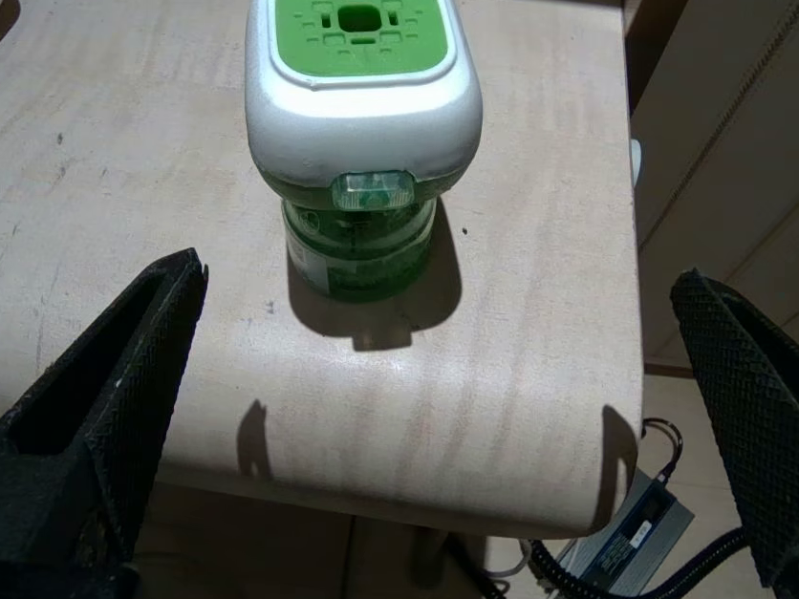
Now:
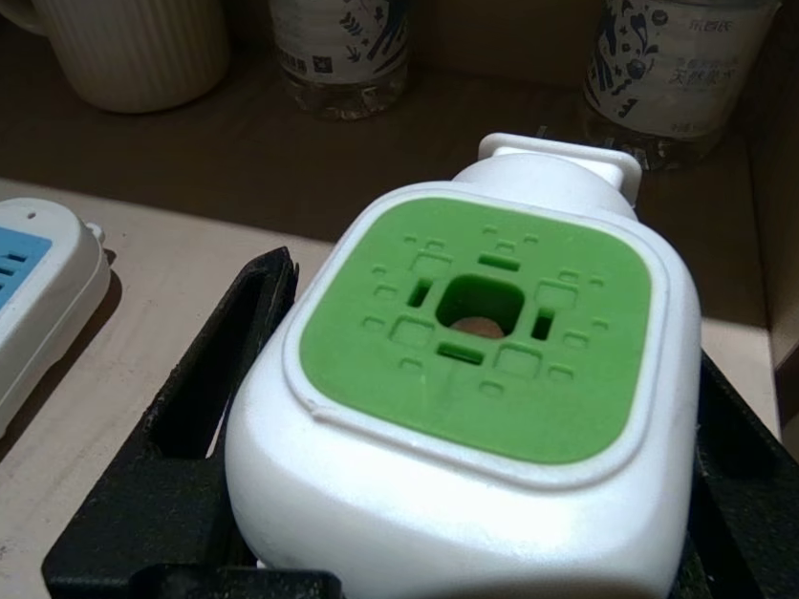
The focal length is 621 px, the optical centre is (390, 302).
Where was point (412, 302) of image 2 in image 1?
moved
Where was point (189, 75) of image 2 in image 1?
out of view
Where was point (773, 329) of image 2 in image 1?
[625, 6]
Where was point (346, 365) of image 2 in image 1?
moved
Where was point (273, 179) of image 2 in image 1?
out of view
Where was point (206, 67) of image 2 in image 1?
out of view
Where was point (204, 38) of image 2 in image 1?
out of view
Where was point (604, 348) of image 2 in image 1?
moved
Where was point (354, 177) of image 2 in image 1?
out of view
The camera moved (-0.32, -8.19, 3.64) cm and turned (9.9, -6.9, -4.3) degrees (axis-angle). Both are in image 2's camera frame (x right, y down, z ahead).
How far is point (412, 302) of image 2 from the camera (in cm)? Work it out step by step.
Match in image 1: it moved, so can't triangulate
Depth: about 7.7 cm
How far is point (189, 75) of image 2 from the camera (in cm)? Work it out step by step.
Match in image 1: out of view, so can't triangulate
Depth: about 32.5 cm
